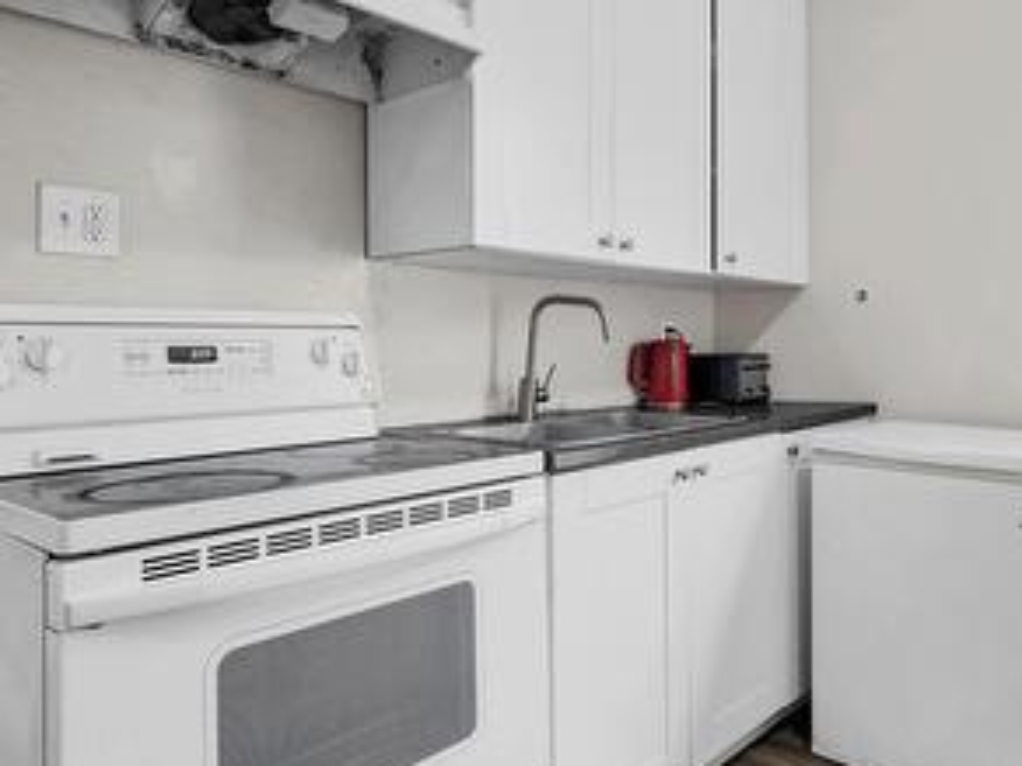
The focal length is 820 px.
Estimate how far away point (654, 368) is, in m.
2.625
